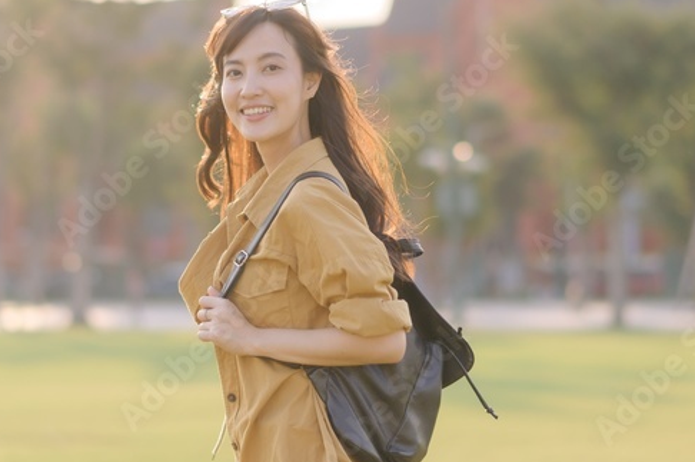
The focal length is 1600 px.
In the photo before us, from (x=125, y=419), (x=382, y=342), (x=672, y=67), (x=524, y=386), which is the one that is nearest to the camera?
(x=382, y=342)

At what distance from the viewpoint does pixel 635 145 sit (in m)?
38.0

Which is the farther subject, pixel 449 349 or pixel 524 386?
pixel 524 386

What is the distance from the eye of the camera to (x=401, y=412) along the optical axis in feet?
10.3

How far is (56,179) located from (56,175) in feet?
1.01

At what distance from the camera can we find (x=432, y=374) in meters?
3.21

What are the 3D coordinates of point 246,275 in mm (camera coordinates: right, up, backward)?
(-199, -87, -3154)

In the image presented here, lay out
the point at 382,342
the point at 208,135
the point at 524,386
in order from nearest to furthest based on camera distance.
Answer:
1. the point at 382,342
2. the point at 208,135
3. the point at 524,386

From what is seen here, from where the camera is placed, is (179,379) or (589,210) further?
(589,210)

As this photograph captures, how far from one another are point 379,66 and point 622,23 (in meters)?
36.3

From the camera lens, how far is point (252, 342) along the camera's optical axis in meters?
3.07

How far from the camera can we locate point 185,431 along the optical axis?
13.9 m

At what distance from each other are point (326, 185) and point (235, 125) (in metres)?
0.35

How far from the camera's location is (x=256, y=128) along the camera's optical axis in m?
3.24

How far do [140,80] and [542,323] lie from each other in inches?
516

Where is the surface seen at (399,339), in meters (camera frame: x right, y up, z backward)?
(0.10, -0.21, -3.06)

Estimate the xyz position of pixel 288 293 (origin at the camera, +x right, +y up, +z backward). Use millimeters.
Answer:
(-116, -122, -3120)

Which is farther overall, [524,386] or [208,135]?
[524,386]

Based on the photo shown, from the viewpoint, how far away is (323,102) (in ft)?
11.0

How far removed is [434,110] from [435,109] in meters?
0.42

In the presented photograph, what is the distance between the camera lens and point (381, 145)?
347 cm

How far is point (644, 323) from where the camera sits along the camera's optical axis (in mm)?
39553

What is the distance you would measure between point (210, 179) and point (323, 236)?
2.49 feet
